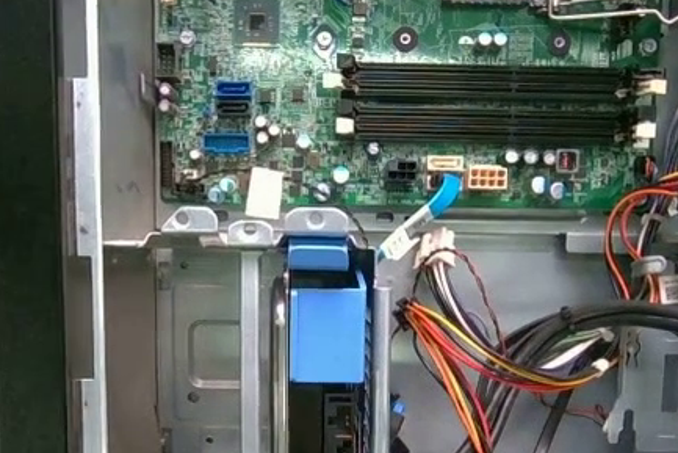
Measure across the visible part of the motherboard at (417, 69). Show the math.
Actual span: about 24.0 cm
Edges: (155, 69), (655, 69)
Apparent span = 655 - 155 = 500 px
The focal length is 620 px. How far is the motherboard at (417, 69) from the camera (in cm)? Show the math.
Distance = focal length * actual span / apparent span = 620 * 24.0 / 500 = 29.8 cm
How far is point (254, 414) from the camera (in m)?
0.178
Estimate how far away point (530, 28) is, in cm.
30.1
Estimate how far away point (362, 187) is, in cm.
30.9
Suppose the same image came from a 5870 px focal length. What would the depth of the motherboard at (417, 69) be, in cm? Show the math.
Distance = focal length * actual span / apparent span = 5870 * 24.0 / 500 = 281.8 cm
